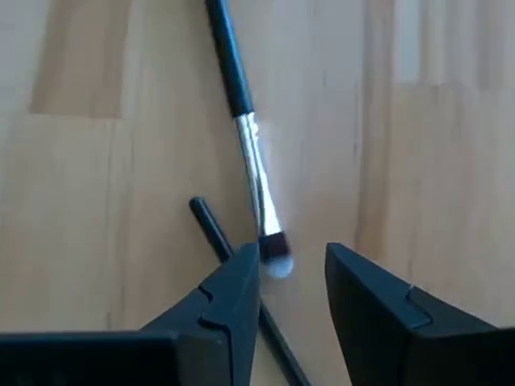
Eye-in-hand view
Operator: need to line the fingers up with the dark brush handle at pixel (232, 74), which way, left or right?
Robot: left
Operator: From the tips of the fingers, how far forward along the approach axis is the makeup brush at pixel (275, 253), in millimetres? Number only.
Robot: 7
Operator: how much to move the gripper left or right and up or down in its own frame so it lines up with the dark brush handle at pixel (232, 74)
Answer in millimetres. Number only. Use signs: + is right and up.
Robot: -21, 52
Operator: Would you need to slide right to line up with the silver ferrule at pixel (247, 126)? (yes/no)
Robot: no
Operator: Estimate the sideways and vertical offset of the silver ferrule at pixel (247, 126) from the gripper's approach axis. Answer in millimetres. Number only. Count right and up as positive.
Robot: -16, 35
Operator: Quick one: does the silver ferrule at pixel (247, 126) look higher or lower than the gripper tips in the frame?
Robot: higher
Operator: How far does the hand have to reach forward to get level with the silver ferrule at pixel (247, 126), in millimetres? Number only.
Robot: 24
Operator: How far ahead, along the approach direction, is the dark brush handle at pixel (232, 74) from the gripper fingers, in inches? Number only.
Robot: 1
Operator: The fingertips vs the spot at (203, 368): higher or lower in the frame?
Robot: higher
